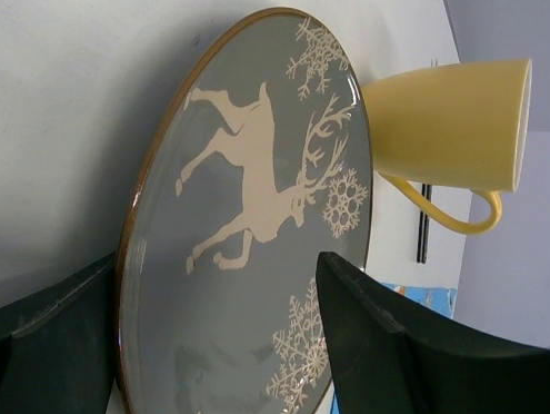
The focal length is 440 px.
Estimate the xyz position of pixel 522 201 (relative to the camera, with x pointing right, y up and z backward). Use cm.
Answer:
(49.4, 1.0, -90.4)

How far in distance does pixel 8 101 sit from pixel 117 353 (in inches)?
2.94

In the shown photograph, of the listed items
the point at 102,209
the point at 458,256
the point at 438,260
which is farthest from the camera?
the point at 458,256

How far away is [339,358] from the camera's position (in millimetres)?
116

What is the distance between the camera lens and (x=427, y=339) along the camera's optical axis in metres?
0.08

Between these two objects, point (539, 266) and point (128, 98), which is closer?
point (128, 98)

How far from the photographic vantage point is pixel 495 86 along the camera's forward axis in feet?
0.83

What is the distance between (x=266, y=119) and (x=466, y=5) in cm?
49.5

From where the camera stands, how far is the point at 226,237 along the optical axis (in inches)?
7.30

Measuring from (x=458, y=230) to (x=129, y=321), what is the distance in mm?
254

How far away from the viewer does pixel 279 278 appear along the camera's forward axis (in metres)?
0.23

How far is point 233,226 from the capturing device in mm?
191

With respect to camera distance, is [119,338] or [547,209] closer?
[119,338]

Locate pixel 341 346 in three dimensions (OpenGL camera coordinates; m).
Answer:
(0.017, -0.036, -0.113)

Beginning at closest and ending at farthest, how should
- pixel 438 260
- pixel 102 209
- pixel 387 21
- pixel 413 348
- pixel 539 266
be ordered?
pixel 413 348 → pixel 102 209 → pixel 387 21 → pixel 438 260 → pixel 539 266

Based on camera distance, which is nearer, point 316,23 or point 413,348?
point 413,348

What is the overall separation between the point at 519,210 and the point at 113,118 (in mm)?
940

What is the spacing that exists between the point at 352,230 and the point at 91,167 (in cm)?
19.6

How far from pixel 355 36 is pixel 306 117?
4.05 inches

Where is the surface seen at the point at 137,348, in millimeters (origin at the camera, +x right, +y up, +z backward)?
(-43, -44, -132)

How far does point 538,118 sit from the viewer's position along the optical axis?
2.771ft

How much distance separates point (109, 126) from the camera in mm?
133

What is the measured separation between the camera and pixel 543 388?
4.5 centimetres
